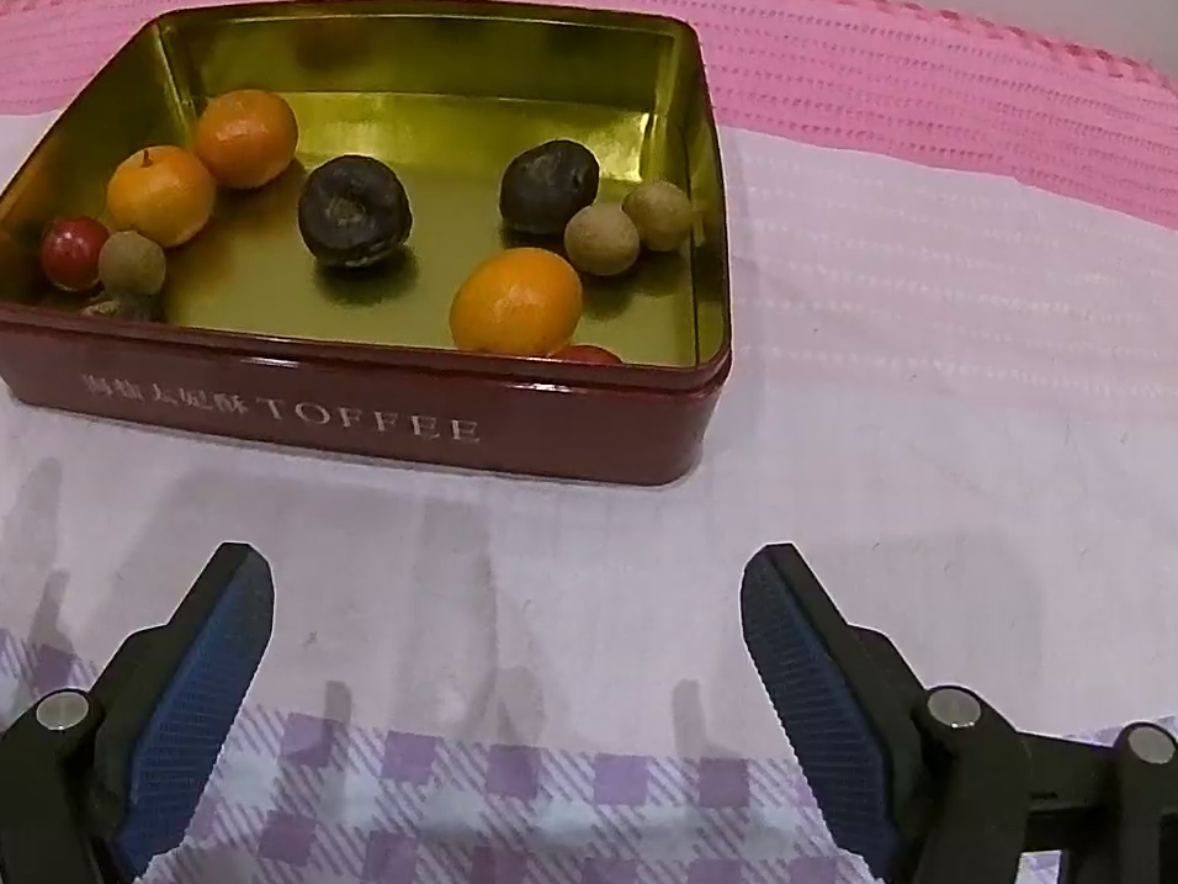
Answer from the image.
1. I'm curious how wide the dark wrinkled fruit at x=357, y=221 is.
38 mm
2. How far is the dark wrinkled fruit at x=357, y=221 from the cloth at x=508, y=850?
192 mm
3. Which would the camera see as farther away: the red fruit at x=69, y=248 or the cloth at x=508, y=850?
The red fruit
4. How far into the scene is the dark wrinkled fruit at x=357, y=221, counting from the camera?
246 mm
